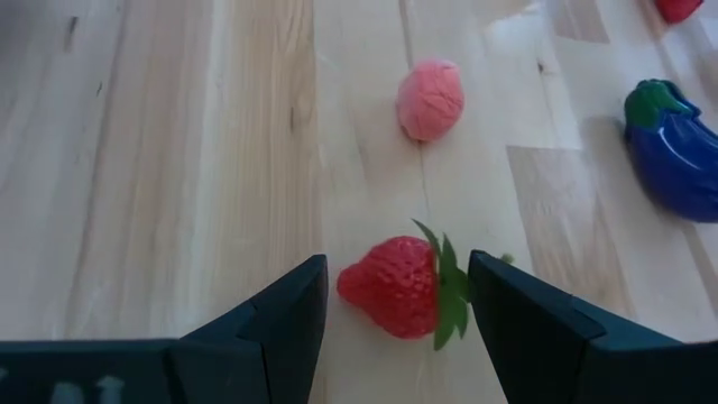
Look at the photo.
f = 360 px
to get to the red strawberry seen at column 395, row 295, which way does the gripper go and how far on each axis
[millimeters] left: 1 millimetre; down: 5 millimetres; back: 6 millimetres
